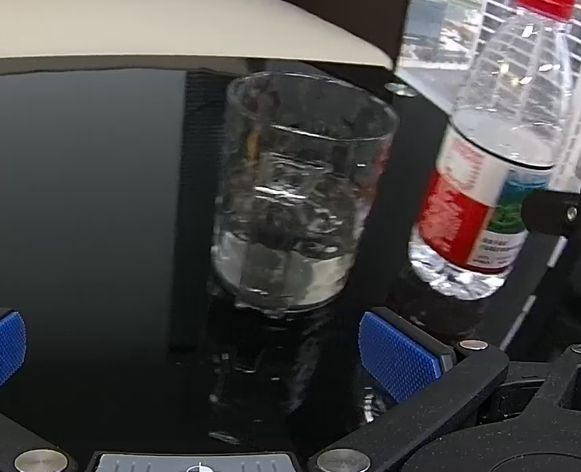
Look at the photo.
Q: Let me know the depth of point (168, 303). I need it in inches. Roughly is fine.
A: 10 in, roughly.
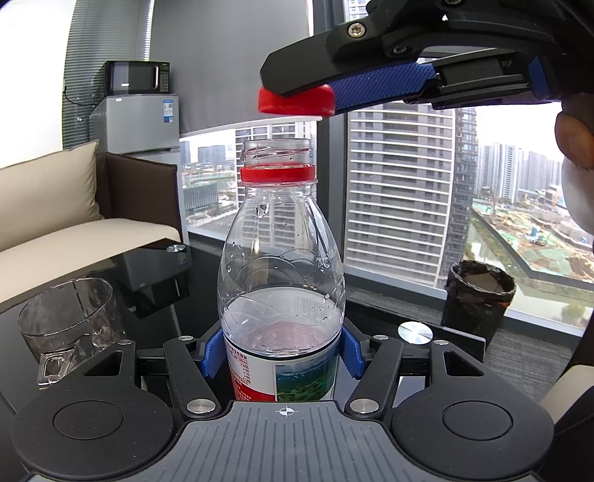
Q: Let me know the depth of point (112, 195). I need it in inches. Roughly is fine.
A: 47 in, roughly.
